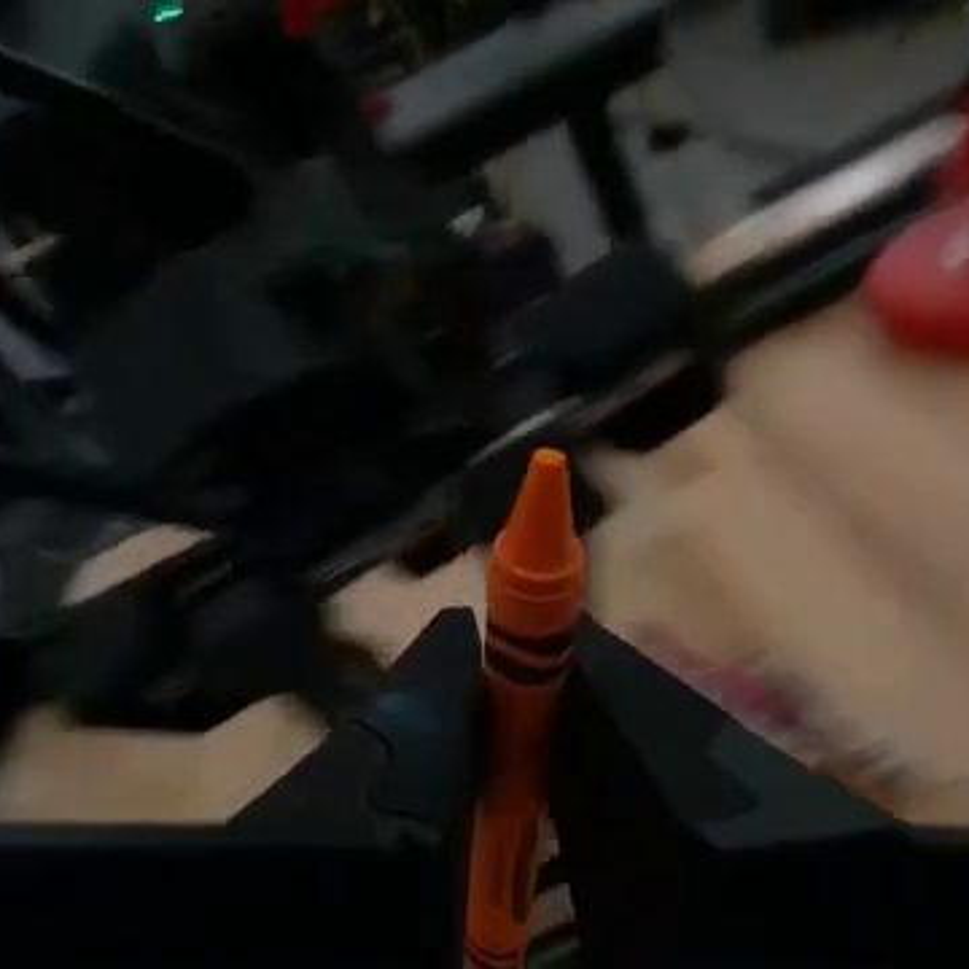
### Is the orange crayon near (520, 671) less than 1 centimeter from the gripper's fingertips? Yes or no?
No

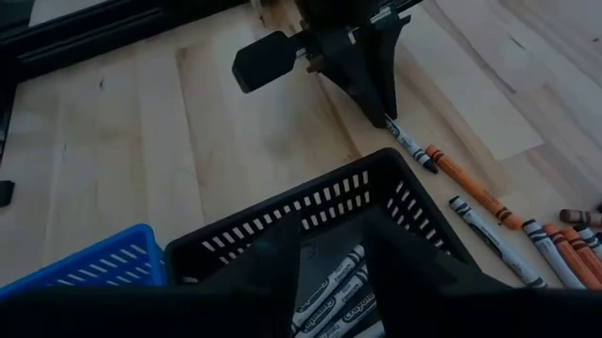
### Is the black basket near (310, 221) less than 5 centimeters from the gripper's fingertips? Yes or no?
No

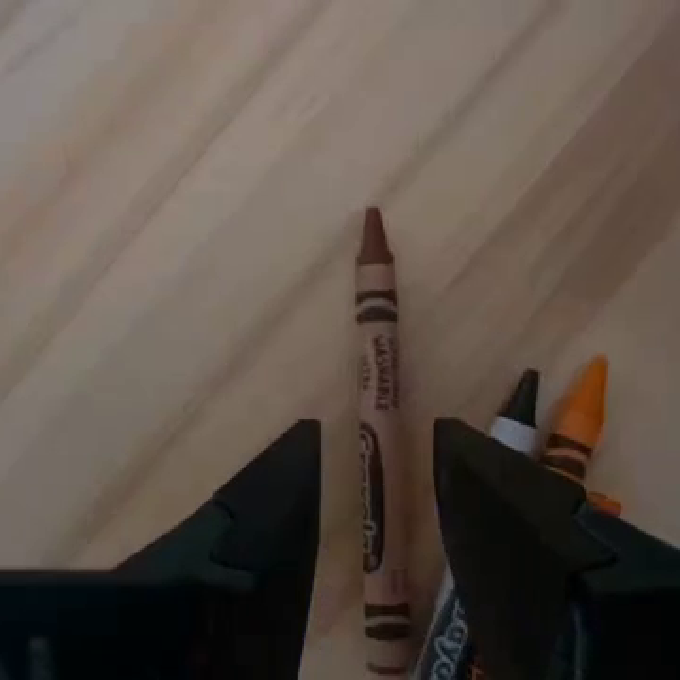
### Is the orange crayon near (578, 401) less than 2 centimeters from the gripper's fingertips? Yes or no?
No

